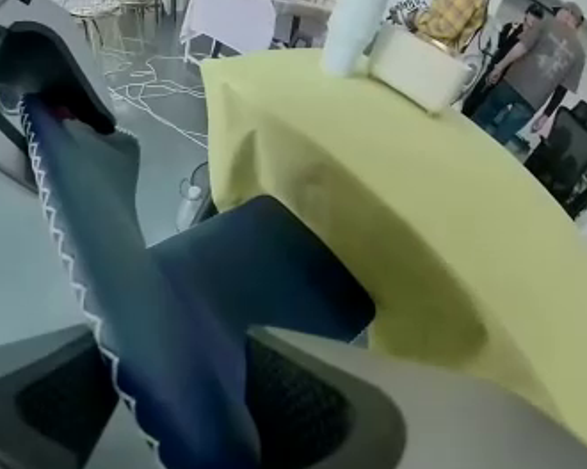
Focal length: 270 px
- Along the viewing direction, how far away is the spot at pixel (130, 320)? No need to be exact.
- About 7 cm.
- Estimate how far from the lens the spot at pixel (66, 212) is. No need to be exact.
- About 8 cm.
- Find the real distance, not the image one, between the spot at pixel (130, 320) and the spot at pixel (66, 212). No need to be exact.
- About 5 cm.
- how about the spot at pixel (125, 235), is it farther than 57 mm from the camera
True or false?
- True.
